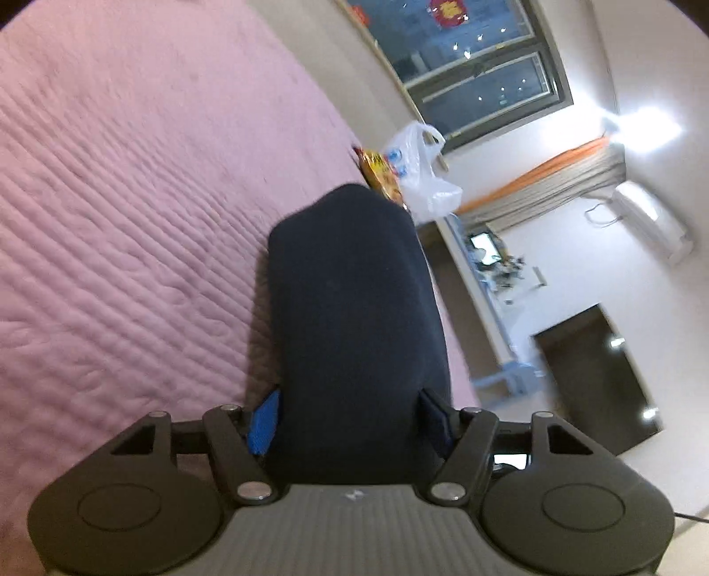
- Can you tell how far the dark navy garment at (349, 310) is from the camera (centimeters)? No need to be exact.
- 16 centimeters.
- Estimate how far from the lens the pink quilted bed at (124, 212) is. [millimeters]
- 117 millimeters.
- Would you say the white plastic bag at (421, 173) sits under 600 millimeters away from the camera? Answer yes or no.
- No.
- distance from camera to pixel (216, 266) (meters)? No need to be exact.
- 0.16 meters.
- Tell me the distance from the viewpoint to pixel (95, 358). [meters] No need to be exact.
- 0.08 meters.
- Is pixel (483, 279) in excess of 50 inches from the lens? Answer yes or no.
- Yes.
